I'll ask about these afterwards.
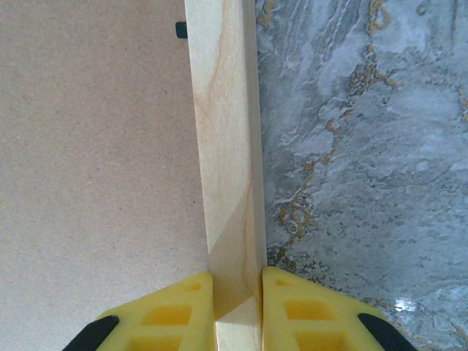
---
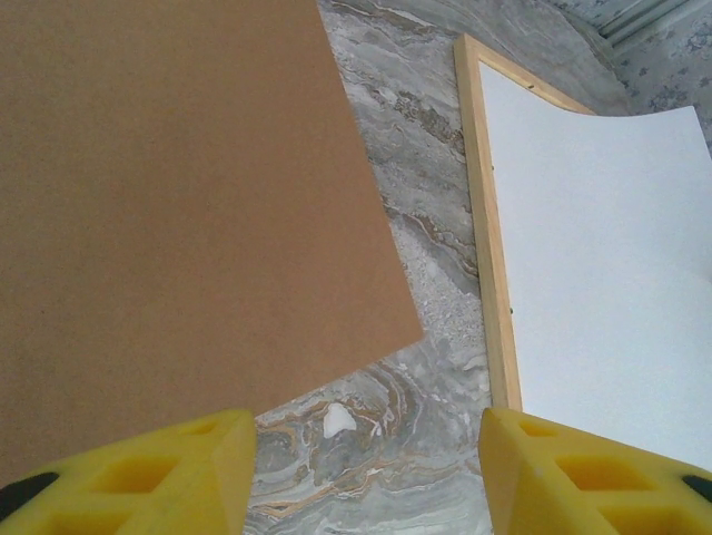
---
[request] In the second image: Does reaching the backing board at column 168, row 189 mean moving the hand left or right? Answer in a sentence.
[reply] To grasp the backing board at column 168, row 189, the jaws have to slide left.
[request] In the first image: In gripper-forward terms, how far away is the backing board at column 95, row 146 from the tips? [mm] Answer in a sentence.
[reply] Only counting the approach direction, the backing board at column 95, row 146 is forward of the fingertip plane by 35 millimetres.
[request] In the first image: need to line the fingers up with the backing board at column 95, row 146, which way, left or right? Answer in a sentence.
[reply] The backing board at column 95, row 146 is positioned to the gripper's left.
